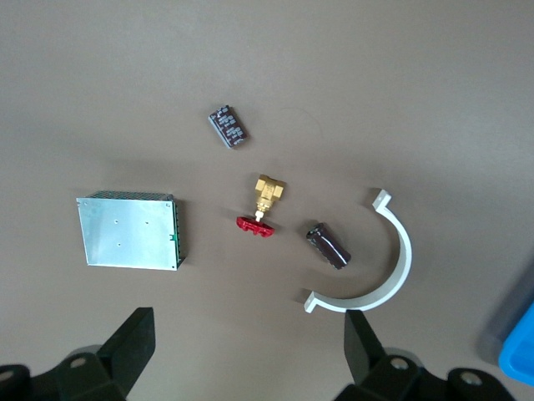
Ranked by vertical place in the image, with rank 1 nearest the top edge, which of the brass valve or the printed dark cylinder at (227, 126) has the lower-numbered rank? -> the printed dark cylinder
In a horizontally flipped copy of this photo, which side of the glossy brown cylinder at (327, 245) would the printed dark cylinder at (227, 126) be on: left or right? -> right
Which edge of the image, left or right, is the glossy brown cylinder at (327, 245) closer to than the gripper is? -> right
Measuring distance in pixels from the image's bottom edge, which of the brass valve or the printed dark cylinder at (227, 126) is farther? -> the printed dark cylinder
